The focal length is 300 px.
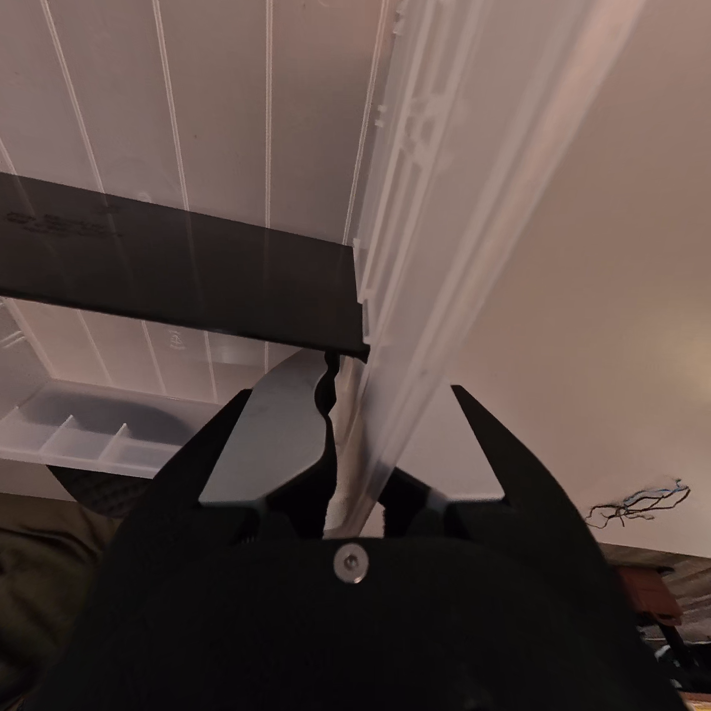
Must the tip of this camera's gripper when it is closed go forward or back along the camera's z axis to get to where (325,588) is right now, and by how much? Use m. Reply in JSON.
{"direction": "back", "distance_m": 0.098}

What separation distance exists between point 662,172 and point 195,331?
0.227 metres

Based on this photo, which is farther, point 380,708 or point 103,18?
point 103,18

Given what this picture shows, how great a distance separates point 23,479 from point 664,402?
0.557 m

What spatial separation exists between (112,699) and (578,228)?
0.608 feet

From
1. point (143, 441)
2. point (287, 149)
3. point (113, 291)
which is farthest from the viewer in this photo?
point (143, 441)

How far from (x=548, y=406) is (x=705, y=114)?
0.152 m

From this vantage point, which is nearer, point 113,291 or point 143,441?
point 113,291

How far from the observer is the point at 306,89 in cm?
10.5

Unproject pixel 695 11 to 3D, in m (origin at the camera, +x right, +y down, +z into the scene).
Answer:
(0.102, -0.103, 0.090)

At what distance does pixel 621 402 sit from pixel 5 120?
340mm

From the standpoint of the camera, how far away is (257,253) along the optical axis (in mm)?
118

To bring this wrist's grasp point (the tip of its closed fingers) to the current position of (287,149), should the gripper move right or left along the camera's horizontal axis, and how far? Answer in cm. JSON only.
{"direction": "left", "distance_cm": 2.5}

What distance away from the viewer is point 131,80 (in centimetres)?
10.5

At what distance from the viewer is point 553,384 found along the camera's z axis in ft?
0.615

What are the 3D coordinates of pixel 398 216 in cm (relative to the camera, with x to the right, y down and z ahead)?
(1.2, -3.8, 8.1)

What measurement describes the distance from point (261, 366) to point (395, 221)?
13.3 cm

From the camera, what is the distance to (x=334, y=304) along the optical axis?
4.07 inches

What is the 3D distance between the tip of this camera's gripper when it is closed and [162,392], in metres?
0.152

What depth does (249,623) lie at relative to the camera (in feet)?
0.143

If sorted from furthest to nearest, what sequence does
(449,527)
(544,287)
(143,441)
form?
(143,441) > (544,287) > (449,527)

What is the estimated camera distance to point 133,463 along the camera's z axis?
0.593 ft

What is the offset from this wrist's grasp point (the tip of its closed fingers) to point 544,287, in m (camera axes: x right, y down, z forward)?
(0.095, -0.026, 0.002)

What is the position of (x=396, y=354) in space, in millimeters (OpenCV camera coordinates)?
(9, 0, 68)

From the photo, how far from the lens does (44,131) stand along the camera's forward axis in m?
0.116

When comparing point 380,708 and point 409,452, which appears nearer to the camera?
point 380,708

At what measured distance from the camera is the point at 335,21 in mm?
94
